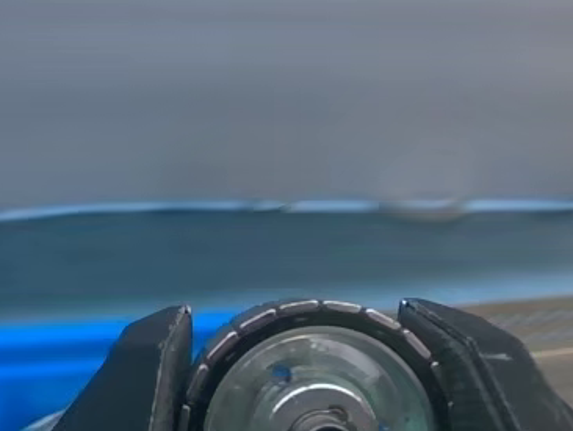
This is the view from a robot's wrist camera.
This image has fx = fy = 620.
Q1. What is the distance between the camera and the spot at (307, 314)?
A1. 84 mm

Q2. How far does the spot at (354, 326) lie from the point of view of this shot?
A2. 84 mm

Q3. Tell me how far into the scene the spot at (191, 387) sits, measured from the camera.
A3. 78 mm

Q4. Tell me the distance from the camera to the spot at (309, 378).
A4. 80 mm

